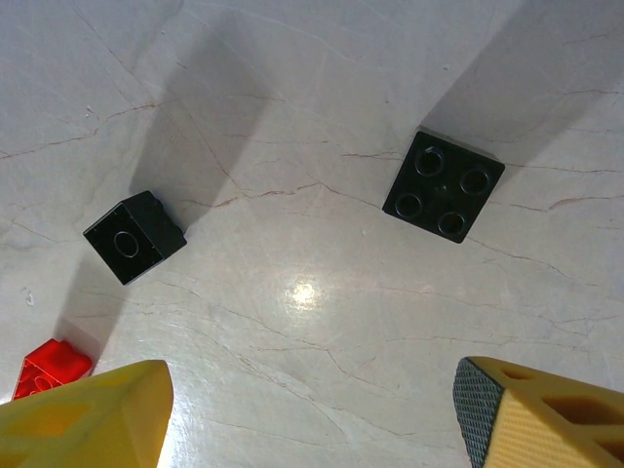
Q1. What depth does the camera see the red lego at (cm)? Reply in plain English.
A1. About 22.7 centimetres.

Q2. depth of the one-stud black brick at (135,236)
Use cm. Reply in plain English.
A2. Roughly 17.2 centimetres from the viewpoint.

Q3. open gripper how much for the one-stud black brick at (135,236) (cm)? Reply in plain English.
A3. I'd say 3.6 centimetres.

